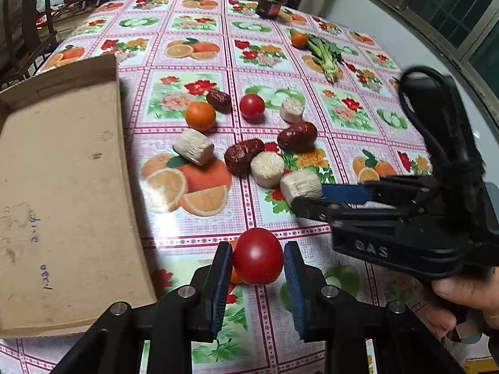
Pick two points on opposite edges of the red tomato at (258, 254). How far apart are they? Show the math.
Real span ≈ 3.3 cm
Opposite edges: (258, 227), (258, 285)
Span in the image = 285 − 227 = 58 px
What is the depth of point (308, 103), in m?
0.311
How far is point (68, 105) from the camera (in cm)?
20.5
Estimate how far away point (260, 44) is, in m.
0.372
